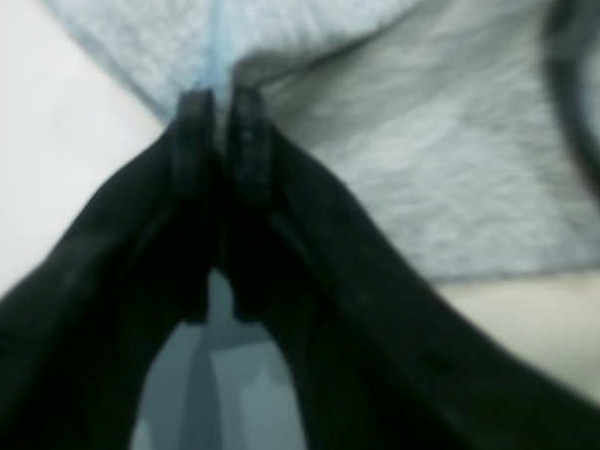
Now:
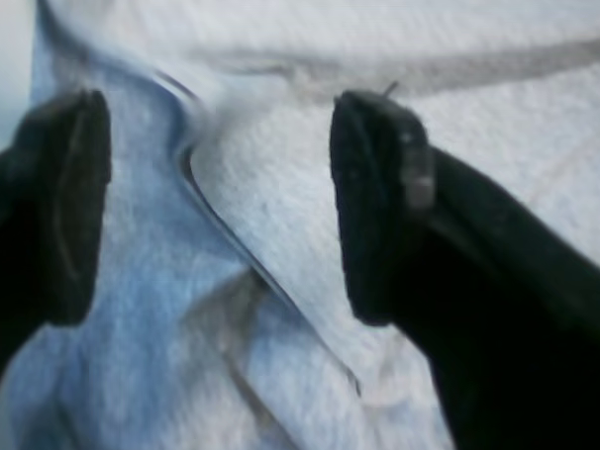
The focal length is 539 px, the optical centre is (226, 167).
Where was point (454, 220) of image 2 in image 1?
on the gripper
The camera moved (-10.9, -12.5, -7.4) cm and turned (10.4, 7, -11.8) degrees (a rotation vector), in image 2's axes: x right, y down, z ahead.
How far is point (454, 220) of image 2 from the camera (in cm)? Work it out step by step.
Same point in image 1: it moves with the camera, so can't triangulate
Depth ≈ 7.3 cm
